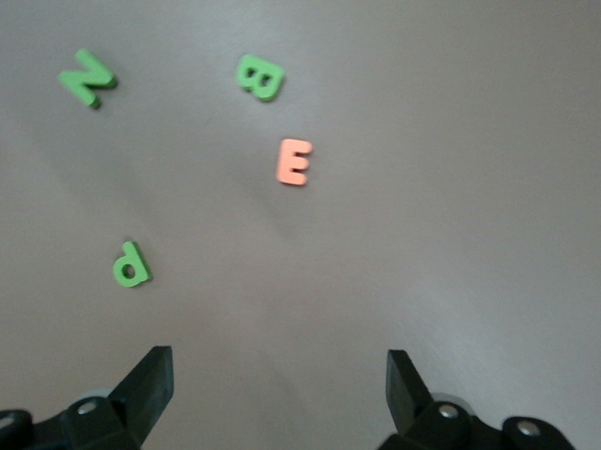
**Question:** After applying np.flipud to the image, which would appear higher, the small green letter at 130,262 or the orange letter at 288,163?
**Answer:** the small green letter

**Question:** Sweeping the small green letter at 130,262 closer to the orange letter at 288,163: fingers go on which side of the small green letter at 130,262, left or right, in the camera view?
**Answer:** left

